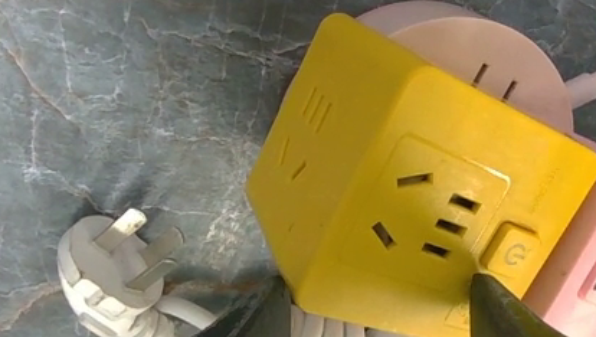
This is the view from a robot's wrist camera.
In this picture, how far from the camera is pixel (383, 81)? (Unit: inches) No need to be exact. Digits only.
5

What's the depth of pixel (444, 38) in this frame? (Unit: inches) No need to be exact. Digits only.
7

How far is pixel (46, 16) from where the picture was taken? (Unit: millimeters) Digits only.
184

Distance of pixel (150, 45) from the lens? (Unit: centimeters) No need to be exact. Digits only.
19

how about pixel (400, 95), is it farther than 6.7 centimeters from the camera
yes

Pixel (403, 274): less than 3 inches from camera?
no

